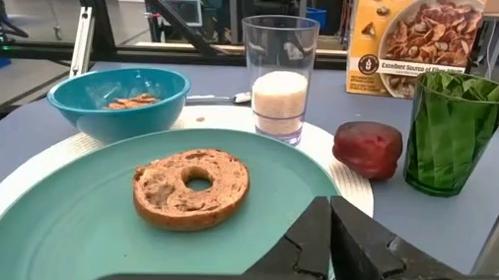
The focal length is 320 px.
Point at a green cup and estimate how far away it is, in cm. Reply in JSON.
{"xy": [463, 102], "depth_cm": 27.4}
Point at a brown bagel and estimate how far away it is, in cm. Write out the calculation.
Location: (178, 209)
Opposite edges: (133, 189), (248, 189)
Size in pixels = 248 - 133 = 115 px
Real size ≈ 9.3 cm
Distance from the camera = focal length · real size / size in pixels = 320 · 9.3 / 115 = 25.9 cm
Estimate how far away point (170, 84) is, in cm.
42.5
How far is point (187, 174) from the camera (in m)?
0.297
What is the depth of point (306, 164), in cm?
30.7
